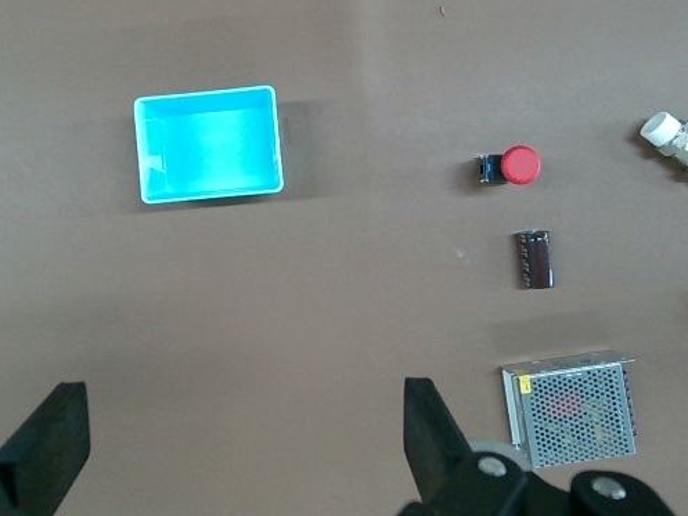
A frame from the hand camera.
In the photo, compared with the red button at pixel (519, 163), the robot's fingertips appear lower.
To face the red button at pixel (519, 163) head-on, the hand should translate 24.3 cm to the right and 5.6 cm up.
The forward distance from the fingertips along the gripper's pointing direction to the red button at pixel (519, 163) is 36.8 cm.
